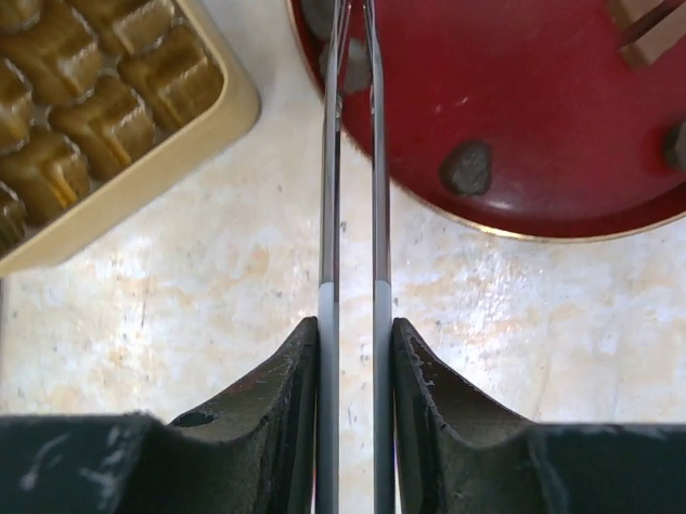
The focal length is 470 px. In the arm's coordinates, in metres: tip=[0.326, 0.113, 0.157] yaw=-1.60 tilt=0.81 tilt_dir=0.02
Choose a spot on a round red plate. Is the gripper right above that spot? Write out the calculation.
Round red plate: pixel (509, 76)
Going straight down, the gripper lands at: (372, 282)
Offset right in the picture: about 0.079 m
Offset up in the picture: about 0.120 m
Picture right, in the arm's axes = (cos(yaw), sin(yaw)) = (cos(-1.60), sin(-1.60)) = (-0.029, -1.000)
Picture up, in the arm's axes = (-sin(yaw), cos(yaw)) = (1.000, -0.029)
Move = offset right * picture right + offset up * picture up = 0.079 * (-0.029, -1.000) + 0.120 * (1.000, -0.029) = (0.118, -0.082) m
Target = tip + move = (0.326, 0.113) + (0.118, -0.082) = (0.444, 0.031) m
Distance to move = sqrt(0.118^2 + (-0.082)^2) = 0.144 m
Lined up (within 0.02 m)? 0.144 >= 0.02, so no
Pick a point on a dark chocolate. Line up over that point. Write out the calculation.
Dark chocolate: pixel (464, 170)
Going straight down, the gripper lands at: (372, 282)
Offset right in the picture: about 0.051 m
Offset up in the picture: about 0.066 m
Picture right, in the arm's axes = (cos(yaw), sin(yaw)) = (cos(-1.60), sin(-1.60)) = (-0.029, -1.000)
Picture up, in the arm's axes = (-sin(yaw), cos(yaw)) = (1.000, -0.029)
Move = offset right * picture right + offset up * picture up = 0.051 * (-0.029, -1.000) + 0.066 * (1.000, -0.029) = (0.065, -0.053) m
Target = tip + move = (0.326, 0.113) + (0.065, -0.053) = (0.391, 0.060) m
Distance to move = sqrt(0.065^2 + (-0.053)^2) = 0.084 m
Already lined up (within 0.02 m)? 0.084 >= 0.02, so no
